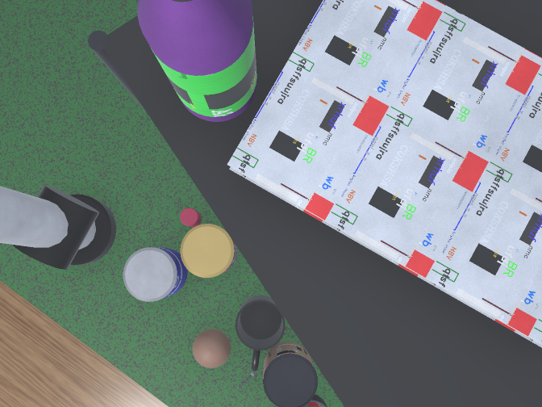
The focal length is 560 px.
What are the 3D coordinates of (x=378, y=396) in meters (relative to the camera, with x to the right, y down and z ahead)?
(0.073, 0.130, 0.382)

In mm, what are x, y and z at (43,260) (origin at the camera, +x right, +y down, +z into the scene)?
(-296, 74, 730)

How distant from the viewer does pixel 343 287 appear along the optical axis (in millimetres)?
388

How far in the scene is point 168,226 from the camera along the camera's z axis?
0.880m

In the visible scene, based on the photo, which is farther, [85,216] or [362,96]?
[85,216]

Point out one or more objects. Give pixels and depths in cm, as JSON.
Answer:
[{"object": "ball", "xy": [211, 348], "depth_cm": 80.9}, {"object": "can", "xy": [154, 274], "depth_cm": 76.4}, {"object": "cylinder", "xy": [190, 217], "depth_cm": 83.1}]

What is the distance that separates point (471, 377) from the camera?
15.09 inches

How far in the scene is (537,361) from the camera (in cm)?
38.4

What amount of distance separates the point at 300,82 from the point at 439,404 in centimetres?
23.6

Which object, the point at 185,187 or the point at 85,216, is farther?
the point at 185,187

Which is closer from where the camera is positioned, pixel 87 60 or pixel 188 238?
pixel 188 238

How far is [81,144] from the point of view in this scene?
890 mm

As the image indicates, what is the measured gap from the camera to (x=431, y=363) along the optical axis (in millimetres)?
384

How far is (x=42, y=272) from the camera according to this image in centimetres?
87.3

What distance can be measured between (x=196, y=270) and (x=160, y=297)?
60 mm

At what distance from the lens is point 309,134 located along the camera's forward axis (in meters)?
0.375

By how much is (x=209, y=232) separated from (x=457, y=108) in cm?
45.6

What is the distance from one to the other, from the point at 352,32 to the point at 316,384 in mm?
518
